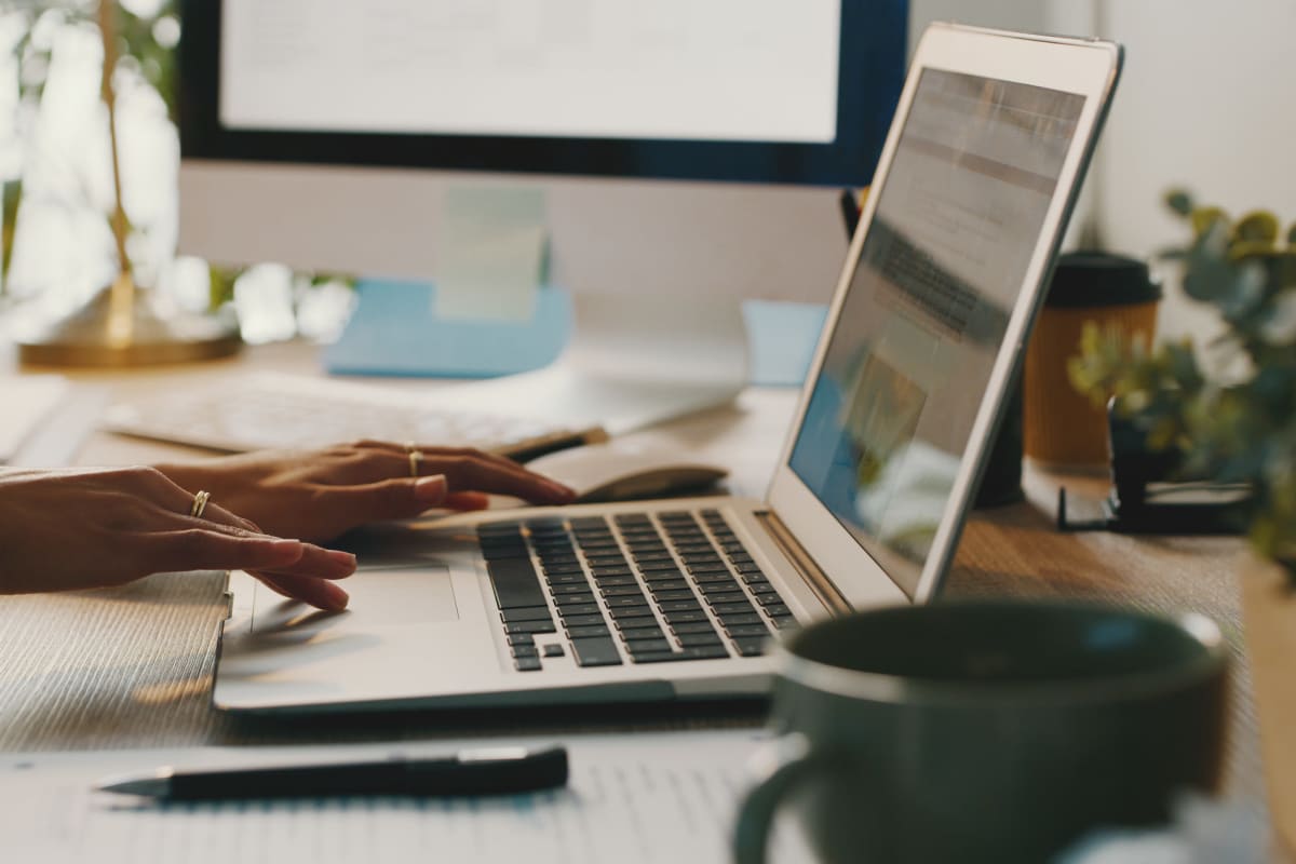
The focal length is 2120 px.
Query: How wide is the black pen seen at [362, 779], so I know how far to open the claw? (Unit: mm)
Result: approximately 9 mm
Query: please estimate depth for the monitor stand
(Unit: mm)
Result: approximately 1195 mm
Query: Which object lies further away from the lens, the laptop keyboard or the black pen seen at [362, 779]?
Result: the laptop keyboard
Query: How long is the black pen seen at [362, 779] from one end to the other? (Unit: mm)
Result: approximately 132 mm
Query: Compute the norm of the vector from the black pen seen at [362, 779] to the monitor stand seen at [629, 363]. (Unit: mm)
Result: approximately 614 mm
